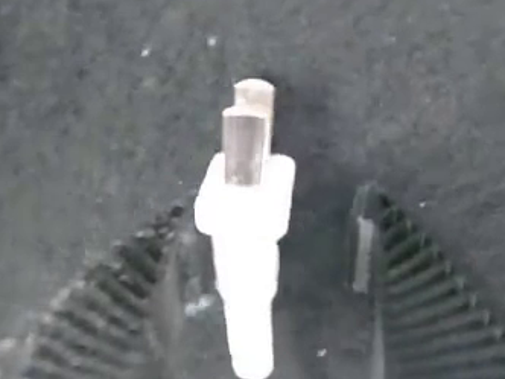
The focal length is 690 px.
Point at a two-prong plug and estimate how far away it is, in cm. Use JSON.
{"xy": [245, 195], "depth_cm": 10.7}
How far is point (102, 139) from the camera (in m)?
0.120
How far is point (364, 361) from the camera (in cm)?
13.9
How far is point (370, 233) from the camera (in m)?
0.118
